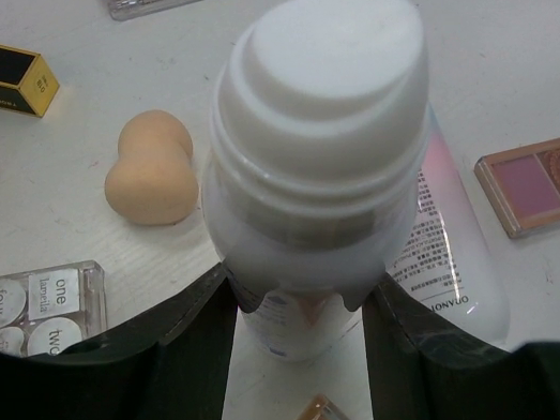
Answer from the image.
1. What would the peach egg-shaped sponge at pixel column 150, row 184 measure tip to tip?
[1] 0.051 meters
[2] 0.111 meters
1
2. How far is the peach egg-shaped sponge at pixel column 150, row 184 from where the picture was taken?
[1] 0.337 meters
[2] 0.172 meters
[3] 0.661 meters
[4] 0.088 meters
2
3. Distance from the palette at pixel column 539, row 184 to the peach egg-shaped sponge at pixel column 150, row 184?
[1] 0.745 meters
[2] 1.444 meters
[3] 0.198 meters
[4] 0.384 meters
3
